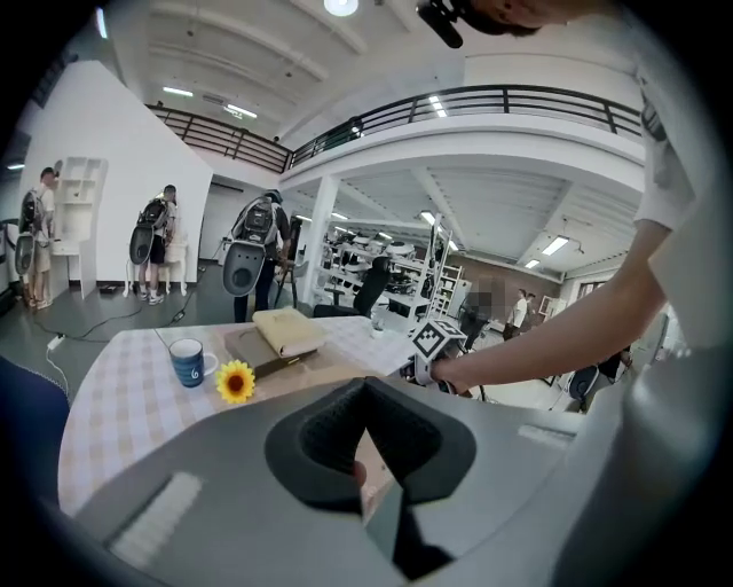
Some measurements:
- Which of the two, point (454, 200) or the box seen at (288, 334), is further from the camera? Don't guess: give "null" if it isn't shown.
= point (454, 200)
